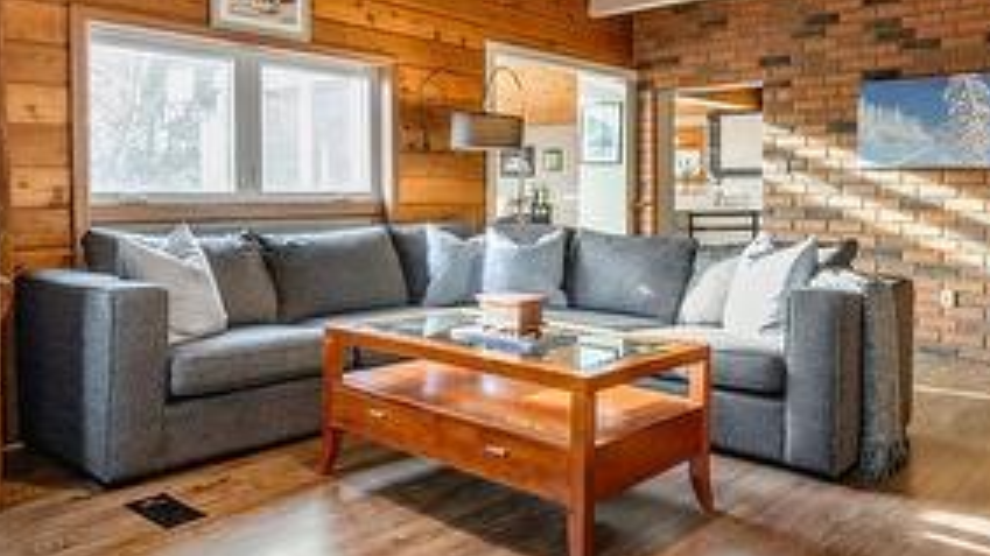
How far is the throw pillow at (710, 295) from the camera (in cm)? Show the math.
Opposite edges: (726, 255), (702, 326)
Real size ~ 33.9 cm
Size in pixels = sqrt((726 - 702)**2 + (326 - 255)**2) = 75 px
Focal length ~ 850 px
Depth = focal length * real size / size in pixels = 850 * 33.9 / 75 = 384.2 cm
